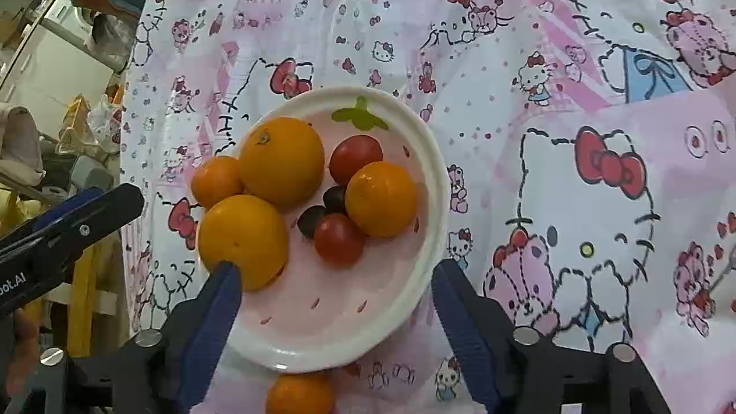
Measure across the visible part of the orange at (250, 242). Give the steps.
True size ≈ 6.4 cm
Opposite edges: (203, 217), (285, 262)
Apparent size = √((285 − 203)² + (262 − 217)²) = 94 px
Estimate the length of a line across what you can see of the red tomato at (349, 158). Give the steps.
True size ≈ 3.8 cm
Opposite edges: (330, 172), (376, 140)
Apparent size = √((376 − 330)² + (172 − 140)²) = 56 px
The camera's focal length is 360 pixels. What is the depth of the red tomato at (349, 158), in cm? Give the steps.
Depth = focal length × true size ÷ apparent size = 360 × 3.8 ÷ 56 = 24.4 cm
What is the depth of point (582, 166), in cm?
15.5
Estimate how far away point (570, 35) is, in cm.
18.1
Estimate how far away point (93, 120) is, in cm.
165.0
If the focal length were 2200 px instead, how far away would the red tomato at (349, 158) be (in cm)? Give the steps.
Depth = focal length × true size ÷ apparent size = 2200 × 3.8 ÷ 56 = 149.3 cm
